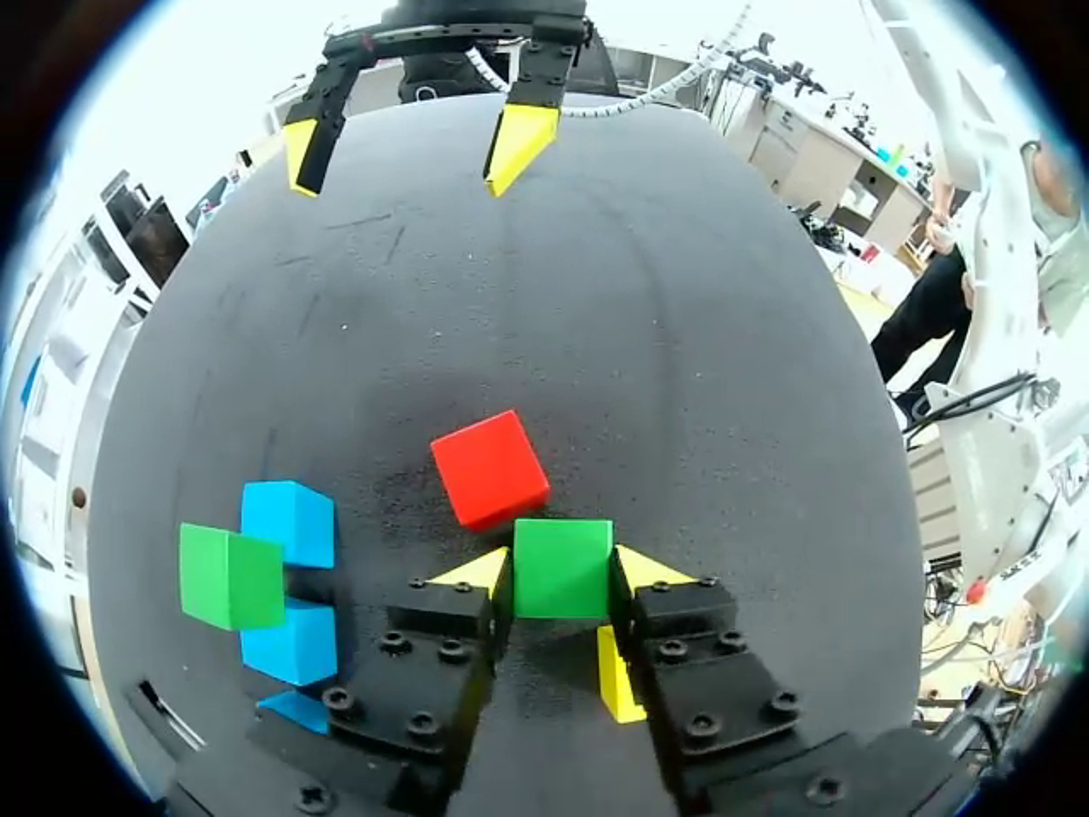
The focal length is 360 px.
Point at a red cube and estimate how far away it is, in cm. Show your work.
Position in the image: (489, 470)
Endpoints: (446, 491), (534, 454)
Apparent size = sqrt((534 - 446)^2 + (491 - 454)^2) = 95 px
True size: about 3.1 cm
Distance from the camera = focal length * true size / apparent size = 360 * 3.1 / 95 = 11.7 cm
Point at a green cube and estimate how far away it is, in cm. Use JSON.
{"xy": [562, 567], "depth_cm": 10.0}
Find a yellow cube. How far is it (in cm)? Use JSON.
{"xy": [616, 673], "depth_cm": 8.6}
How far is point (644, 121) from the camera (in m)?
0.328
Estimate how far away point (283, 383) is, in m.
0.150
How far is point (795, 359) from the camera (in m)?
0.179
